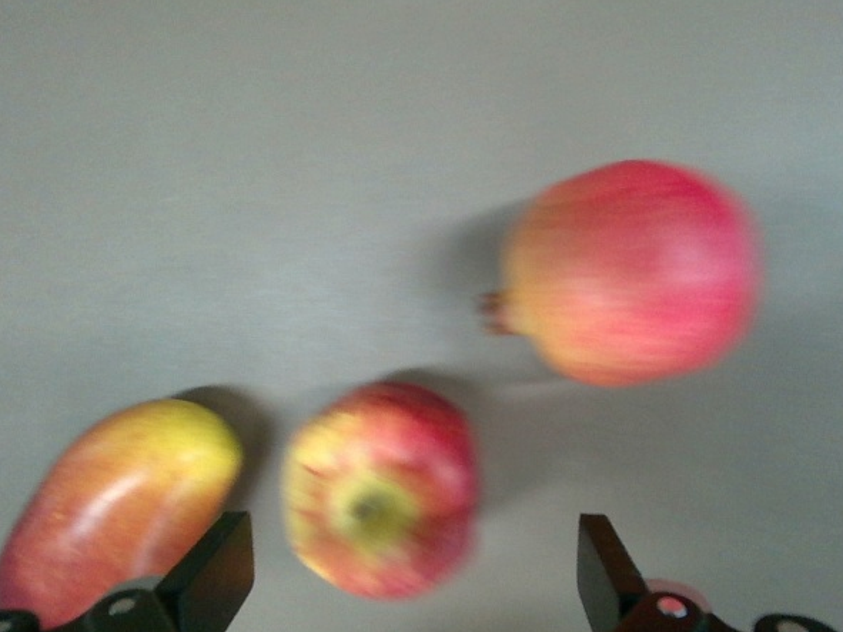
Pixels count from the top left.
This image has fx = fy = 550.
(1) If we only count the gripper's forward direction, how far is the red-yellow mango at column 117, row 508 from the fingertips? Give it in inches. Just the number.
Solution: 1.2
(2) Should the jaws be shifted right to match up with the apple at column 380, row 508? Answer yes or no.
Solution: no
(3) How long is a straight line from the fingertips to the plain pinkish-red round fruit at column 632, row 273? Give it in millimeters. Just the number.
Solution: 100
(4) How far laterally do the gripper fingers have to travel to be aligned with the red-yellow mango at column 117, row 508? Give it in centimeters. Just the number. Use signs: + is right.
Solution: -10.7
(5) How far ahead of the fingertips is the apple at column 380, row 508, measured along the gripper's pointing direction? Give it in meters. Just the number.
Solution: 0.009
